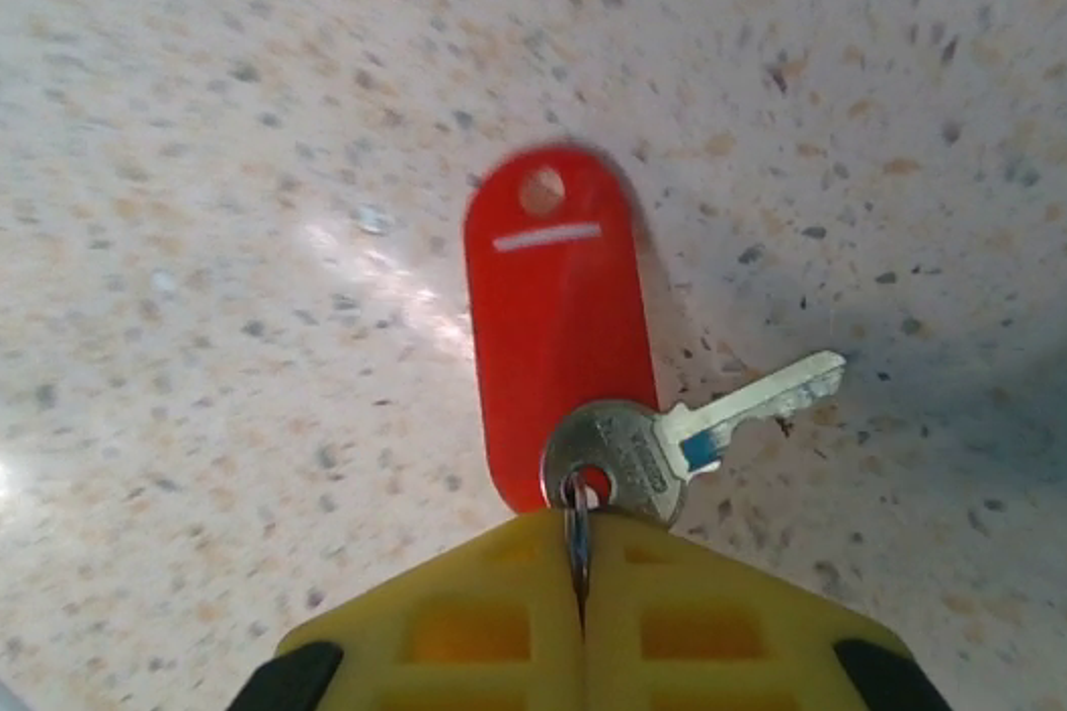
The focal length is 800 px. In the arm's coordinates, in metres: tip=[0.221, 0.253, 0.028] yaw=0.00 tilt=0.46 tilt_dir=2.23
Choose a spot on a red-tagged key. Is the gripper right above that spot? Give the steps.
Red-tagged key: pixel (703, 420)
Where the gripper would land: (621, 499)
Error right in the image ≈ 0.012 m
Error up in the image ≈ 0.013 m
Image right, in the arm's axes = (cos(yaw), sin(yaw)) = (cos(0.00), sin(0.00)) = (1.000, 0.000)
Image up, in the arm's axes = (-sin(yaw), cos(yaw)) = (0.000, 1.000)
Move = error right × image right + error up × image up = 0.012 × (1.000, 0.000) + 0.013 × (0.000, 1.000) = (0.012, 0.013) m
Target = tip + move = (0.221, 0.253) + (0.012, 0.013) = (0.233, 0.266) m
Distance to move = √(0.012² + 0.013²) = 0.018 m
Lined up (within 0.02 m)? 0.018 < 0.02, so yes
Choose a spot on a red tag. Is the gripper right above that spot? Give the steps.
Red tag: pixel (553, 298)
Where the gripper would land: (621, 499)
Error right in the image ≈ -0.006 m
Error up in the image ≈ 0.029 m
Image right, in the arm's axes = (cos(yaw), sin(yaw)) = (cos(0.00), sin(0.00)) = (1.000, 0.000)
Image up, in the arm's axes = (-sin(yaw), cos(yaw)) = (0.000, 1.000)
Move = error right × image right + error up × image up = -0.006 × (1.000, 0.000) + 0.029 × (0.000, 1.000) = (-0.006, 0.029) m
Target = tip + move = (0.221, 0.253) + (-0.006, 0.029) = (0.215, 0.282) m
Distance to move = √((-0.006)² + 0.029²) = 0.030 m
Lined up (within 0.02 m)? 0.030 ≥ 0.02, so no
